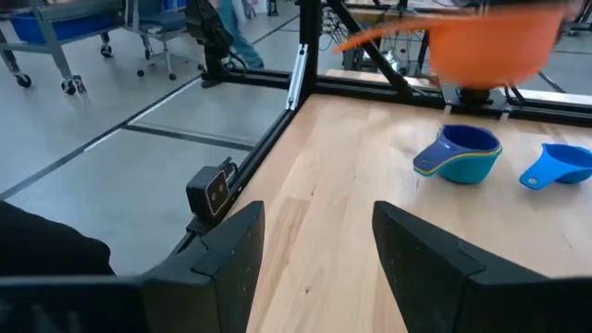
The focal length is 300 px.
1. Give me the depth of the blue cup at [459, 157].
Around 15.7 in.
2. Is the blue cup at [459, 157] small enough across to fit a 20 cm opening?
Yes.
